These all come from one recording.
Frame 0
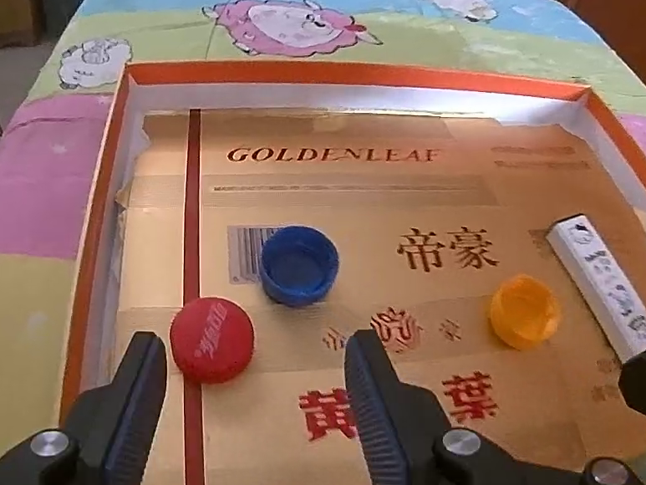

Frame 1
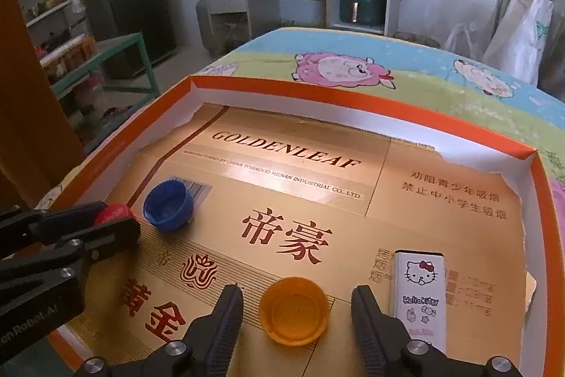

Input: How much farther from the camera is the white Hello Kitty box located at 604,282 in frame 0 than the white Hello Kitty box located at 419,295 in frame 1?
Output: 8.2 cm
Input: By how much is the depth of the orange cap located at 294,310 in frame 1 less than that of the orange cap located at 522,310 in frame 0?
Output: 6.5 cm
